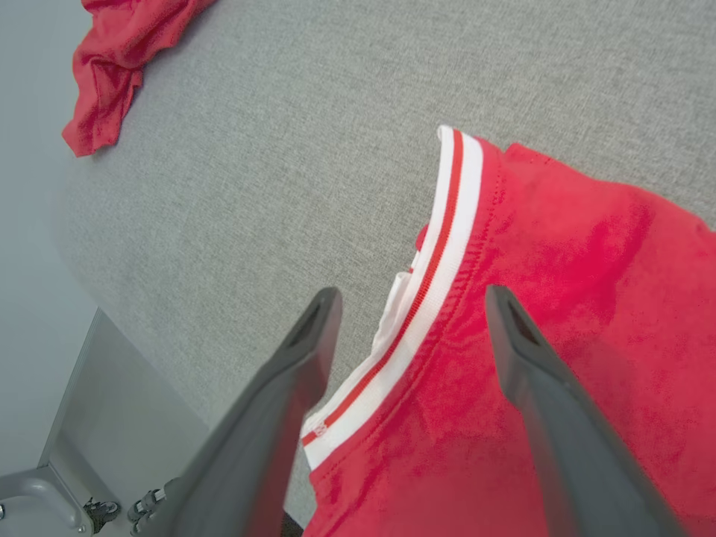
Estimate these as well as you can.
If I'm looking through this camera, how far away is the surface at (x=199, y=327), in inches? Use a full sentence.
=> Looking through the camera, the surface at (x=199, y=327) is about 10.0 in away.
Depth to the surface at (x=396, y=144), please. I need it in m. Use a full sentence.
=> The surface at (x=396, y=144) has a depth from the camera of 0.187 m.
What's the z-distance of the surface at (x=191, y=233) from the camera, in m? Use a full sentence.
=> The camera is separated from the surface at (x=191, y=233) by 0.262 m.
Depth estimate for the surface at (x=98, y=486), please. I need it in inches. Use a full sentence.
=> The surface at (x=98, y=486) lies at roughly 31.0 in from the camera.
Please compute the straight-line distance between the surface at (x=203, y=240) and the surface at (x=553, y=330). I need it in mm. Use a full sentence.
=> In the real scene, the surface at (x=203, y=240) and the surface at (x=553, y=330) are separated by 217 mm, point to point.
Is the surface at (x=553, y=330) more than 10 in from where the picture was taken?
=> no
